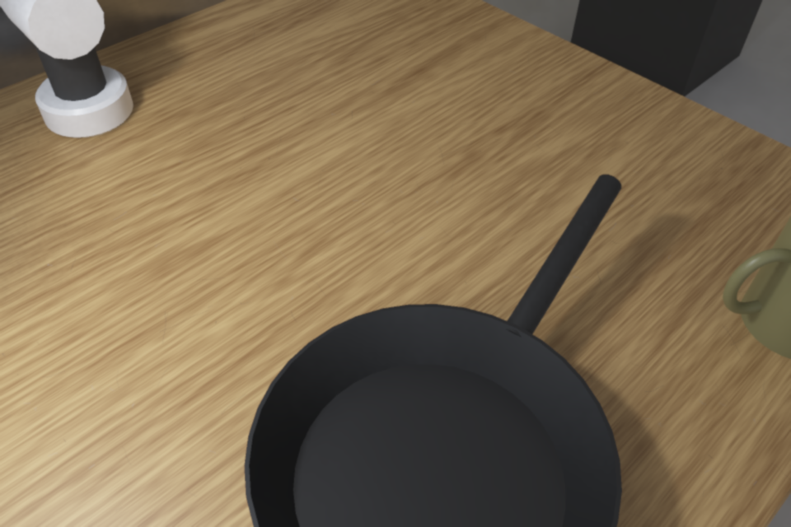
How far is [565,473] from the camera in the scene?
0.485 m

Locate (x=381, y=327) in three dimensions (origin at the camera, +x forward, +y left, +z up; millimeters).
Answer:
(533, 10, -48)

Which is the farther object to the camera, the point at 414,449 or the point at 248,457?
the point at 414,449

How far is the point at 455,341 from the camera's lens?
53.9 cm

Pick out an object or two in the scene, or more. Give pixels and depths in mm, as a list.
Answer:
- mug (765, 295): 550 mm

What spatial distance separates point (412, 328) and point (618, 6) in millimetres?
1963

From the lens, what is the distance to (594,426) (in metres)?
0.474

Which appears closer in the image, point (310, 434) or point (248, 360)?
point (310, 434)

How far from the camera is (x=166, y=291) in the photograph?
599mm

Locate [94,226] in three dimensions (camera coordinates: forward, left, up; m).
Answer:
(0.651, 0.278, 0.034)

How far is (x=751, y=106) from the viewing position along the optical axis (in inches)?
85.42

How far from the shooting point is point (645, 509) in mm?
475

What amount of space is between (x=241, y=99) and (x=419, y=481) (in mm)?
491

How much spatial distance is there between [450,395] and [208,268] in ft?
0.795

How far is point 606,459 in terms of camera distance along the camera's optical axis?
17.98 inches

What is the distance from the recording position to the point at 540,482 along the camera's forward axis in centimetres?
48.2

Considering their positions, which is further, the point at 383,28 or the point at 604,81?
the point at 383,28

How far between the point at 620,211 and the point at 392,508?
36.5 cm
